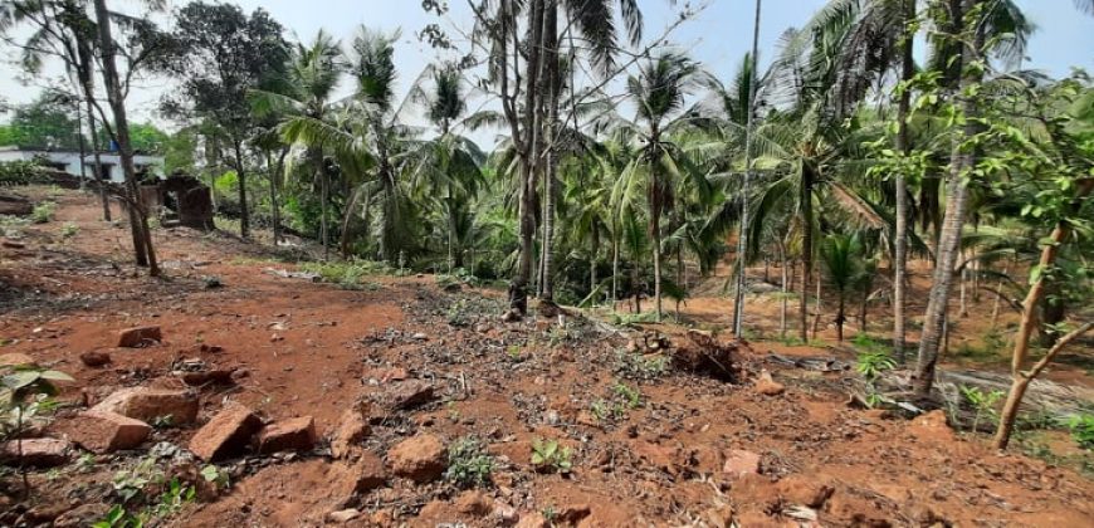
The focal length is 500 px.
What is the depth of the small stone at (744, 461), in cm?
397.1
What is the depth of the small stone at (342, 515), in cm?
301.7
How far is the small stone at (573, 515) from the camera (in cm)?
322.1
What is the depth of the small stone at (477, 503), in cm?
324.2
